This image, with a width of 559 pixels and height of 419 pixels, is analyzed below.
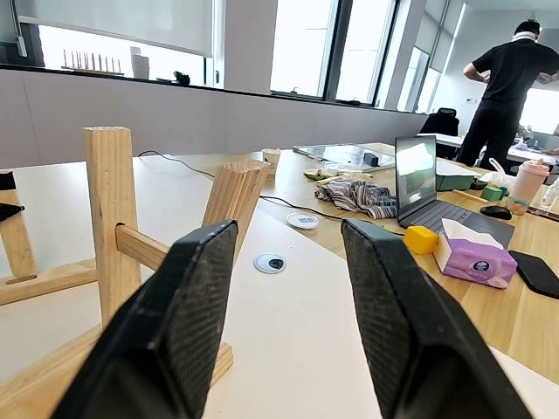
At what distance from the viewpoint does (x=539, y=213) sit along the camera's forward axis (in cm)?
105.7

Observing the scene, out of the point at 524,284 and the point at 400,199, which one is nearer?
the point at 524,284

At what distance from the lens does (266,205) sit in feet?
2.514

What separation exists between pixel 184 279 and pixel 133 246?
23.1 cm

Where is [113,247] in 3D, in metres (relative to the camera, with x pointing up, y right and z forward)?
(-0.032, -0.174, 0.266)

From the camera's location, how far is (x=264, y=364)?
30.8 cm

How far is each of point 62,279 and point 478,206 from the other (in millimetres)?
1247

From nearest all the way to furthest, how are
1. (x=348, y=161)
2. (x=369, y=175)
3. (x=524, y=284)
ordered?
(x=524, y=284) → (x=369, y=175) → (x=348, y=161)

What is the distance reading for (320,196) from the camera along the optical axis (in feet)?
2.883

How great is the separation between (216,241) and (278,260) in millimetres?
426

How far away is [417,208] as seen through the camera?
886mm

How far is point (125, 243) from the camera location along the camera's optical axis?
0.858 ft

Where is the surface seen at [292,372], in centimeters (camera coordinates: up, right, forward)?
(-17.9, 0.6, 30.4)

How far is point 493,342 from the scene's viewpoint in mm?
409

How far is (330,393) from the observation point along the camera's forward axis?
288 millimetres

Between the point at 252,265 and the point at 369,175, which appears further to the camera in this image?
the point at 369,175

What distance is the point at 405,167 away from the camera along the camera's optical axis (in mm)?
807

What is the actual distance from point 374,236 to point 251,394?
0.905ft

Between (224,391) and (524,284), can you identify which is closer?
(224,391)

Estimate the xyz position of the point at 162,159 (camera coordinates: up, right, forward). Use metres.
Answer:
(0.211, -0.462, 0.990)

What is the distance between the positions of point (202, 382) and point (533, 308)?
26.08 inches

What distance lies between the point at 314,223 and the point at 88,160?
1.680ft

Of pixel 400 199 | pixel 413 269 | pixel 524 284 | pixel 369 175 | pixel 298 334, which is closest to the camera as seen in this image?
pixel 413 269
